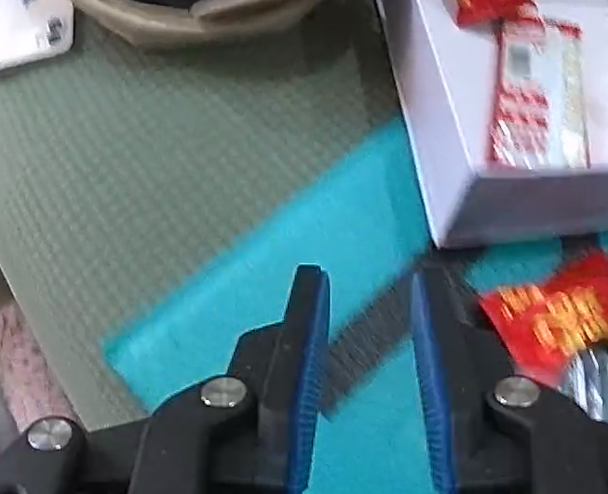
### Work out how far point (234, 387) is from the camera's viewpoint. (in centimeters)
The depth is 8.7 cm.

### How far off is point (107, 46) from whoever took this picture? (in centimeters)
Depth: 33.6 cm.

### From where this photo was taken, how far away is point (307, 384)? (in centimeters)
Close to 9.3 cm.

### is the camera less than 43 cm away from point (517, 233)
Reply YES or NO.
YES

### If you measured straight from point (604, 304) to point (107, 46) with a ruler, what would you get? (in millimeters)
Straight line: 321 mm.

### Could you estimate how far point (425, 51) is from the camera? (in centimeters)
Estimated at 26.1 cm.

